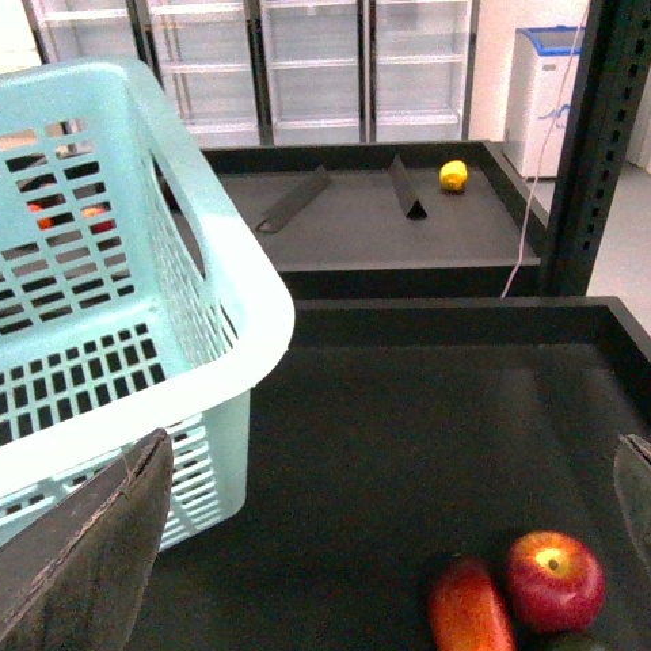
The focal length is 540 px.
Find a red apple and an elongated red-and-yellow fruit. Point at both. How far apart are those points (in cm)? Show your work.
Red apple: pixel (555, 582), depth ≈ 43.3 cm
Elongated red-and-yellow fruit: pixel (469, 612), depth ≈ 42.6 cm
Offset in the image plane ≈ 7.4 cm
Depth offset = 43.3 - 42.6 = 0.7 cm
Distance = √(offset in the image plane² + depth offset²) = √(7.4² + 0.7²) = 7.4 cm
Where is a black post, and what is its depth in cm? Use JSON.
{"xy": [600, 136], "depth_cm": 65.9}
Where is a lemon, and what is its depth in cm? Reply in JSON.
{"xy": [456, 175], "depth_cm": 127.0}
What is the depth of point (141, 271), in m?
0.437
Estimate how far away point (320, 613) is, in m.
0.463
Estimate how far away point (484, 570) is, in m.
0.462
